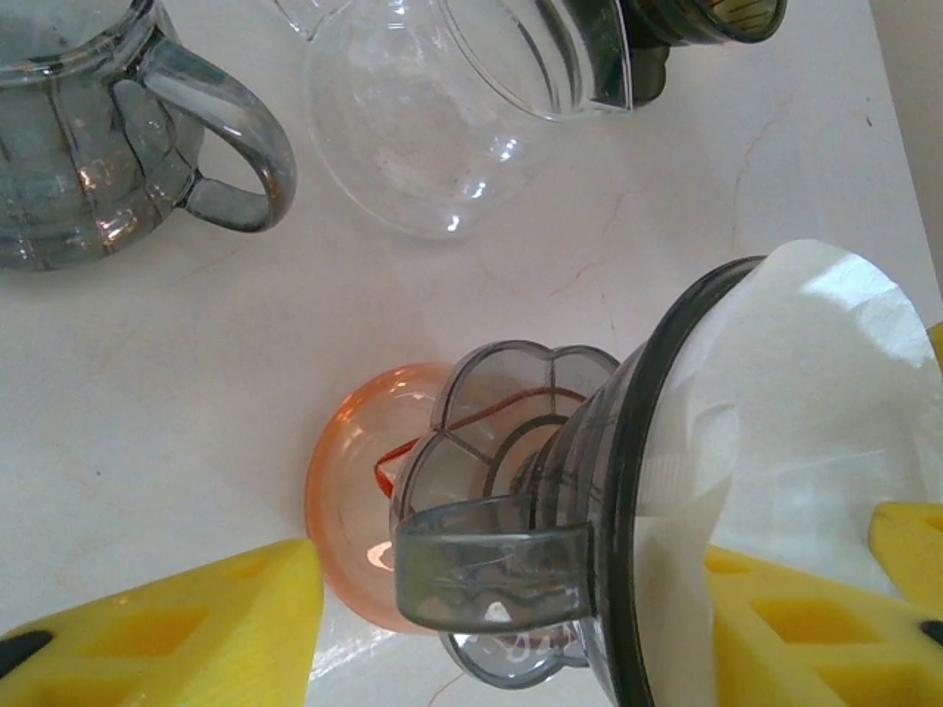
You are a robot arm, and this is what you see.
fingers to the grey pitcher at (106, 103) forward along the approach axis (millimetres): 75
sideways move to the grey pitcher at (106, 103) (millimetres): left by 87
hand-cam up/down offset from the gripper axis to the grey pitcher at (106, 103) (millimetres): up by 66
